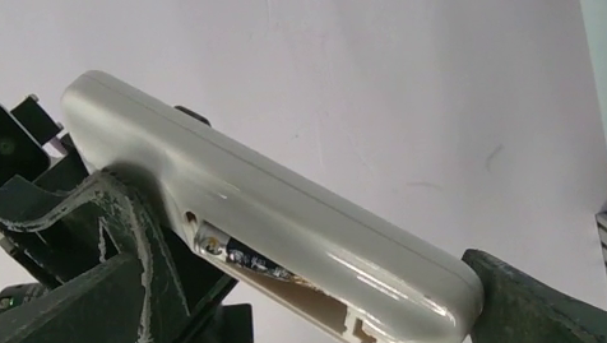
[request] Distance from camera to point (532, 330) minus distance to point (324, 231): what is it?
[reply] -0.026 m.
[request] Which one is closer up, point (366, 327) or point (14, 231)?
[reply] Point (366, 327).
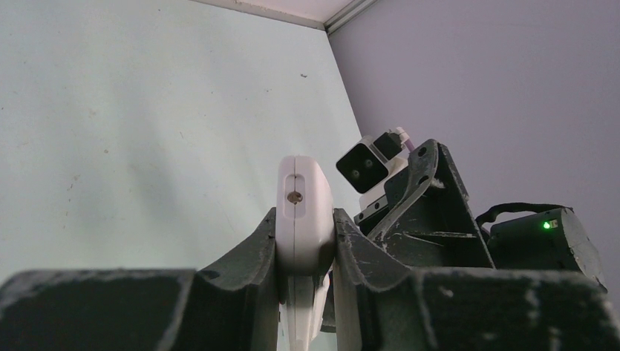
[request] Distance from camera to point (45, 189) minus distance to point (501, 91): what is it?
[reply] -0.304 m.
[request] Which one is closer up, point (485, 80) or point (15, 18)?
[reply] Point (15, 18).
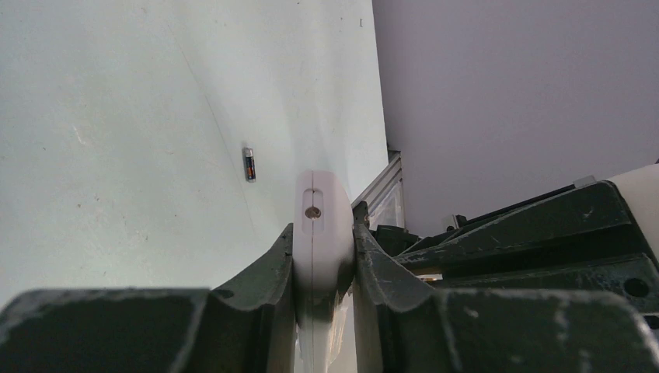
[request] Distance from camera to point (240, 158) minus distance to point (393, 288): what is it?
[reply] 0.332 m.
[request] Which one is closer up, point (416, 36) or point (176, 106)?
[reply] Point (176, 106).
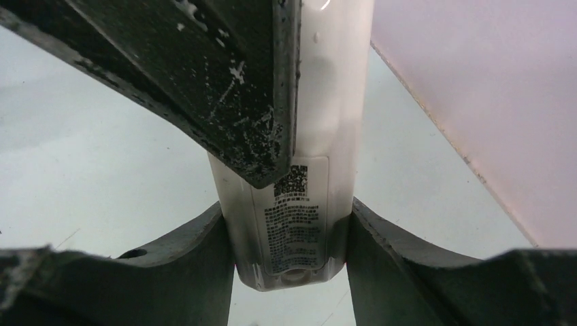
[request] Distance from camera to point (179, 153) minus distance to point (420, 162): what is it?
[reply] -0.146 m.
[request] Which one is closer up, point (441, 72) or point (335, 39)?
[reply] Point (335, 39).
